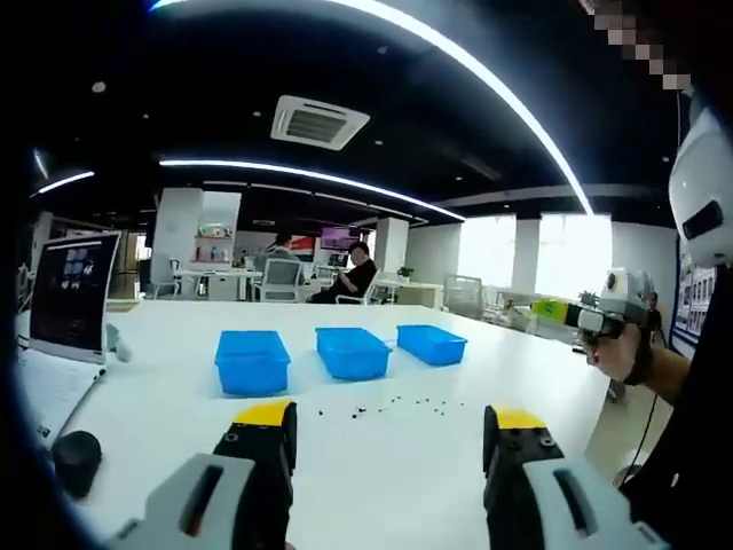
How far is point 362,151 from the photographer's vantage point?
2.83 m

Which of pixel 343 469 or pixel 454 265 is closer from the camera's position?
pixel 343 469

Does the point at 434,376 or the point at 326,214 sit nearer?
the point at 434,376

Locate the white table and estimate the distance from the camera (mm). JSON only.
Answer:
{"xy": [378, 469], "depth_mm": 203}

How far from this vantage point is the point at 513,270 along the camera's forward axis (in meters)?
4.37

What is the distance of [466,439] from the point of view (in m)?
0.26

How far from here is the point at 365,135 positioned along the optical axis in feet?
7.97

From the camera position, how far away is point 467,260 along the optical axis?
5.00m

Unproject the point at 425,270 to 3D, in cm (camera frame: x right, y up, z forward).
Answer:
(91.1, 55.0, 527.6)

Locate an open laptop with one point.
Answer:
(75, 291)

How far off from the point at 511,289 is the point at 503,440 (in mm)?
5051

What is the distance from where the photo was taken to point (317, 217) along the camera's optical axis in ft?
15.81

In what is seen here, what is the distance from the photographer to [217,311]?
0.74 meters

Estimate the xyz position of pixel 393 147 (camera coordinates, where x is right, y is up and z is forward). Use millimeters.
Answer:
(116, 1899, 2667)

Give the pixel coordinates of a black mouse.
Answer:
(75, 457)

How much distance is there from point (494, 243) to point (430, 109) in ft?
11.37

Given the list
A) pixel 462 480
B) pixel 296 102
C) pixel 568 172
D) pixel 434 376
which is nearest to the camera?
pixel 462 480

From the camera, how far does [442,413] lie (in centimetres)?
32.4

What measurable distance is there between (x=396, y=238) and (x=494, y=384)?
4.91 metres

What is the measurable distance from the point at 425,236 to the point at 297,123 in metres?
3.84
